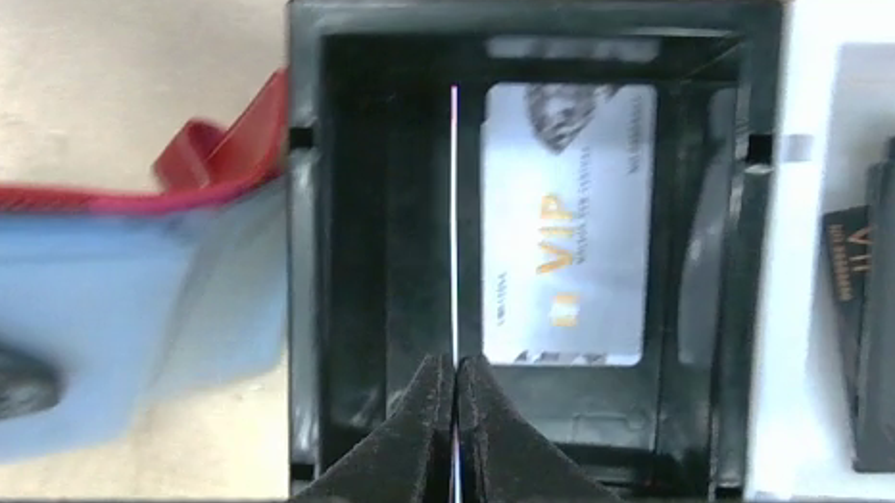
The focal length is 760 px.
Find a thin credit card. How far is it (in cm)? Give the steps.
Pixel: (567, 156)
Edges: (482, 223), (648, 226)
Span in the image = √((648 − 482)² + (226 − 223)²) = 166 px
Real span ≈ 5.5 cm
Distance from the camera = focal length × real span / span in the image = 760 × 5.5 / 166 = 25.2 cm
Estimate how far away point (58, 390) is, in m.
0.191
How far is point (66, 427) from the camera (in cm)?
20.6
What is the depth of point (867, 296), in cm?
24.1
